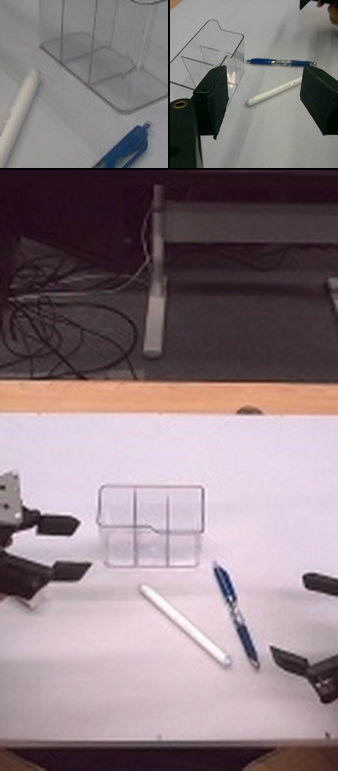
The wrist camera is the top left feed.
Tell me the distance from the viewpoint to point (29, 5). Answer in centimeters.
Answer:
about 42.2 centimeters
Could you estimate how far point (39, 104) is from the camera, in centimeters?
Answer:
about 26.5 centimeters
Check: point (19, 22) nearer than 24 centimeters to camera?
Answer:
no
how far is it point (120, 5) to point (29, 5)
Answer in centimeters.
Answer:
about 22.2 centimeters
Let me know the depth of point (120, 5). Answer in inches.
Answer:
about 8.9 inches
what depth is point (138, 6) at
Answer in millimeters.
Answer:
about 215 millimeters
